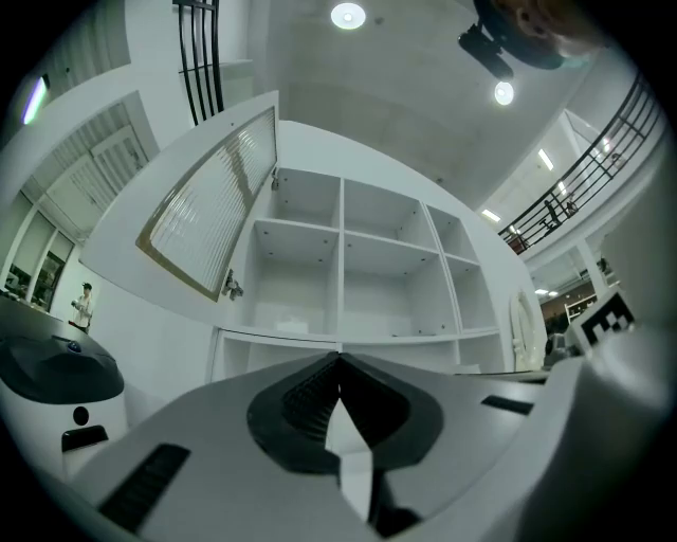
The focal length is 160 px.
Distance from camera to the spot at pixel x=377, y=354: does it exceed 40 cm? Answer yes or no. yes
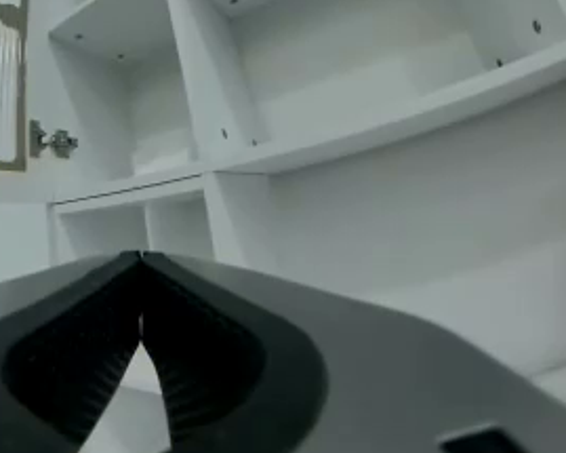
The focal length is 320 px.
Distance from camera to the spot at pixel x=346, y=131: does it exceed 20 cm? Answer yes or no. yes
